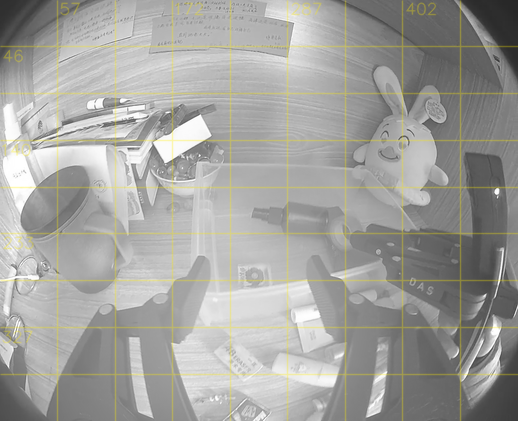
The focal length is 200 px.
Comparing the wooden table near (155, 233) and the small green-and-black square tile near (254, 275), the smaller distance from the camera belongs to the small green-and-black square tile.
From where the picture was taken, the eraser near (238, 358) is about 0.138 m away.
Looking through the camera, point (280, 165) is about 0.247 m away.
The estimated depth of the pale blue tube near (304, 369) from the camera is 0.132 m.
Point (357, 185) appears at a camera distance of 0.299 m.
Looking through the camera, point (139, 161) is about 0.202 m away.
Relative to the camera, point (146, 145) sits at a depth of 0.214 m.
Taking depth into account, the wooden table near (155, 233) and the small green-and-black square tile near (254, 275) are 0.143 m apart.
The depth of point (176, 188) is 0.249 m.
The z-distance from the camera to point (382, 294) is 0.206 m.
